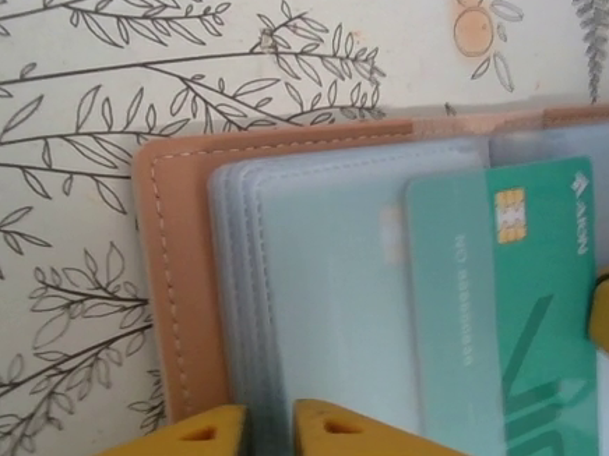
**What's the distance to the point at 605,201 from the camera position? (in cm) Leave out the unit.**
14

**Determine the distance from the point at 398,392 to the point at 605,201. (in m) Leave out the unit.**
0.08

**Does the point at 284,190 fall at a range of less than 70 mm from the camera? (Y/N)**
N.

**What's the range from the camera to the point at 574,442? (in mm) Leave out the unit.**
135

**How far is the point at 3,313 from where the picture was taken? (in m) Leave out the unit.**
0.08

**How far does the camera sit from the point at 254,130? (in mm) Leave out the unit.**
102

